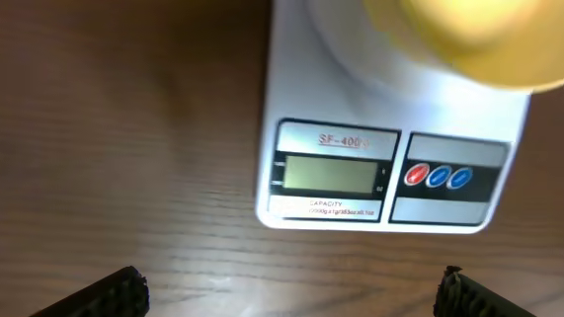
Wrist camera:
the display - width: 17 mm
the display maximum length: 51 mm
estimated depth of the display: 174 mm
